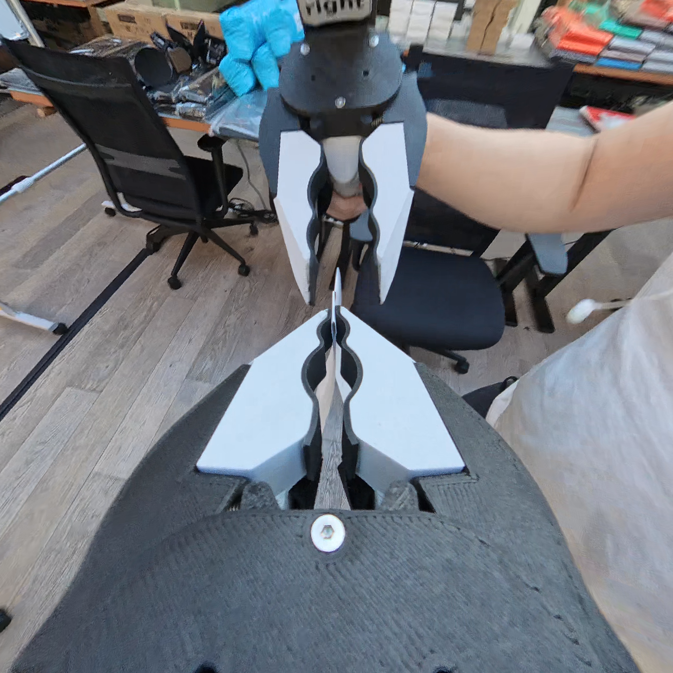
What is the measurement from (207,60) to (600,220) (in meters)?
1.55

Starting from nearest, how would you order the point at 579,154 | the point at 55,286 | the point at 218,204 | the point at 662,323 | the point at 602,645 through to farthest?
1. the point at 602,645
2. the point at 662,323
3. the point at 579,154
4. the point at 218,204
5. the point at 55,286

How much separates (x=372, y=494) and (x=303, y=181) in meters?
0.41

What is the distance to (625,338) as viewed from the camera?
8.77 inches

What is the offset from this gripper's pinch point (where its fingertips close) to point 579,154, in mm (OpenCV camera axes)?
(223, -152, 106)

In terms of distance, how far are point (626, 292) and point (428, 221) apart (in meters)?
1.74

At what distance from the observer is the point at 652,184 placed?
23.7 cm

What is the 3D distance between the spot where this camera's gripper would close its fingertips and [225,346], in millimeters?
1432

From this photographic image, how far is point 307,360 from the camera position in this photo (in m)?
0.10

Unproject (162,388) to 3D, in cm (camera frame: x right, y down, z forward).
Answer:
(-81.1, 24.2, 131.9)

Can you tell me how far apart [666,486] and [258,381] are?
0.26m

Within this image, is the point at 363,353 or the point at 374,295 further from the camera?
the point at 374,295

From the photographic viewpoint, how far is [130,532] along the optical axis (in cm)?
5.4

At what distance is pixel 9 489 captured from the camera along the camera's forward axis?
106.6 cm

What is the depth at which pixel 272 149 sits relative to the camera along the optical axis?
0.539ft

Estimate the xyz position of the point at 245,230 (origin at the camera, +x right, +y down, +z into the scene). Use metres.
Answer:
(-0.630, -0.735, 1.965)

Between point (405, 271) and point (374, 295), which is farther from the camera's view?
point (405, 271)

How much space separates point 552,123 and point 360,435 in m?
1.75

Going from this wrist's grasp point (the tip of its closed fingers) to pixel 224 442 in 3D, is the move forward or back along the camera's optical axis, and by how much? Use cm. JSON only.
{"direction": "back", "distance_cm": 8.2}

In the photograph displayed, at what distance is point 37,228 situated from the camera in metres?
1.85

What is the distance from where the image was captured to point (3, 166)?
2.20m

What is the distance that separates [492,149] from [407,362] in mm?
272

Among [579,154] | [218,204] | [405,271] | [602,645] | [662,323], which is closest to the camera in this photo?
[602,645]

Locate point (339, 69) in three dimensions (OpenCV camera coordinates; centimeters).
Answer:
(0.2, -15.3, 16.2)

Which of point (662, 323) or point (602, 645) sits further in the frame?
point (662, 323)

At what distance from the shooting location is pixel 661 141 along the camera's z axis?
0.739ft

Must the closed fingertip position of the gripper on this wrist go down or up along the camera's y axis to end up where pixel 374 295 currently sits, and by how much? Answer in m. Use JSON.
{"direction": "up", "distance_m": 0.125}
